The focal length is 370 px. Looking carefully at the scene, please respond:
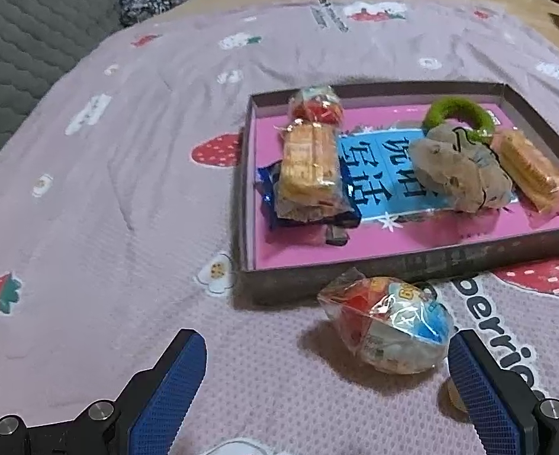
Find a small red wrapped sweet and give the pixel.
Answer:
[316, 105]

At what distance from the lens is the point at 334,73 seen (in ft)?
1.398

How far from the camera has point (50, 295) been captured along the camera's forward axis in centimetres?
25.3

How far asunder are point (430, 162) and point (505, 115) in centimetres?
19.8

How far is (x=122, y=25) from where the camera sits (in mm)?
958

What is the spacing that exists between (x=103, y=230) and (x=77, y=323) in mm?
92

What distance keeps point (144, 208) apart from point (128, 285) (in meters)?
0.082

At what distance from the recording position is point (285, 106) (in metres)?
0.384

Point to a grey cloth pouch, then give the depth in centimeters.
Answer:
(458,174), 22.8 centimeters

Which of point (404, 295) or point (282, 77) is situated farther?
point (282, 77)

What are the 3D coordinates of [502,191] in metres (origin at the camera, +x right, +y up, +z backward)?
(0.166, 0.028, -0.238)

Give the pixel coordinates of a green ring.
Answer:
(461, 111)

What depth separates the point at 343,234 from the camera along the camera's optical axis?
0.890 feet

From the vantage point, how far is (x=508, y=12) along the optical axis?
2.315ft

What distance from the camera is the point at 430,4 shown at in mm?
679

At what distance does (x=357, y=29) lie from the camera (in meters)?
0.556

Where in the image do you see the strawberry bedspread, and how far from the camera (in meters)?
[112,304], 0.245 meters

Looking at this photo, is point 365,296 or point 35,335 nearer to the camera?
point 365,296

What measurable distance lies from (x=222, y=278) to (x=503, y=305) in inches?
7.73

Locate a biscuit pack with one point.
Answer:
[310,165]

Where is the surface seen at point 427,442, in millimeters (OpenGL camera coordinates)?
(76, -115, -160)

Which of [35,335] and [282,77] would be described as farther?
[282,77]
